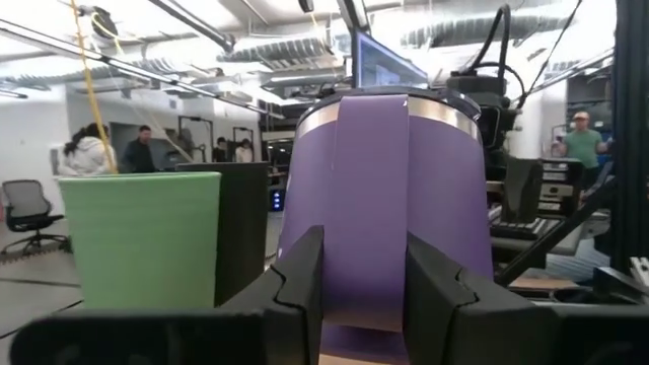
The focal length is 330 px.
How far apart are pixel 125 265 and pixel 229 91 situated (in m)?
5.840

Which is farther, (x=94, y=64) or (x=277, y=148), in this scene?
(x=277, y=148)

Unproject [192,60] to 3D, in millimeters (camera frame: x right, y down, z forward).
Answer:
(-2010, -1862, 4855)

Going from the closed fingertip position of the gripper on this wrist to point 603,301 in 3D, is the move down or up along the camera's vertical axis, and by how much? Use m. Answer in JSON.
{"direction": "down", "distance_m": 0.080}

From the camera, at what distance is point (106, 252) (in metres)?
0.167

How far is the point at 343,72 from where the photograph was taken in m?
5.340

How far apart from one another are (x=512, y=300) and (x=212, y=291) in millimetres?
189

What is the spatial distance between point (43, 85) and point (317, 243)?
20.666 ft

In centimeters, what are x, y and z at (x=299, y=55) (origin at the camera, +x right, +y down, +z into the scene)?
(-39.9, -188.2, 473.5)

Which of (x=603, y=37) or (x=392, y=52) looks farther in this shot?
(x=603, y=37)

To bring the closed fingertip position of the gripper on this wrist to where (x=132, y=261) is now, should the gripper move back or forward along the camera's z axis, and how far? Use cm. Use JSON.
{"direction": "forward", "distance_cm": 6.0}

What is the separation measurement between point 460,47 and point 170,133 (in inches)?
178.00

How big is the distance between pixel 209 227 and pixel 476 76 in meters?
0.317

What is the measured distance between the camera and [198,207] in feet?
0.598

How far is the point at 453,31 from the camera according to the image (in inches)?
154.92

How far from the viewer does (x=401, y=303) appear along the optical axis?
88 millimetres

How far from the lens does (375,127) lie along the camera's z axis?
0.349 ft

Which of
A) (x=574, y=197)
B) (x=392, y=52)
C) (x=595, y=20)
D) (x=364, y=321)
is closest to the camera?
(x=364, y=321)

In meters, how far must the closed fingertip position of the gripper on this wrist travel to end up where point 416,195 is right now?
0.025

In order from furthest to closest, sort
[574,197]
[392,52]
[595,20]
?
1. [595,20]
2. [392,52]
3. [574,197]

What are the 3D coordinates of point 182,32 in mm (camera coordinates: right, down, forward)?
(-2072, -2175, 4644)

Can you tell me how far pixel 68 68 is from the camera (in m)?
4.558

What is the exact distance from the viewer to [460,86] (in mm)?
355

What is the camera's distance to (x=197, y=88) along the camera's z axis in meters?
5.443

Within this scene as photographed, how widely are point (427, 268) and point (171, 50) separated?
5.510 meters

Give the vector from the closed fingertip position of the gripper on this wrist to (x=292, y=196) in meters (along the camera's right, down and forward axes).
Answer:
(-0.024, -0.015, 0.018)

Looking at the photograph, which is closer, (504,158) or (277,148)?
(504,158)
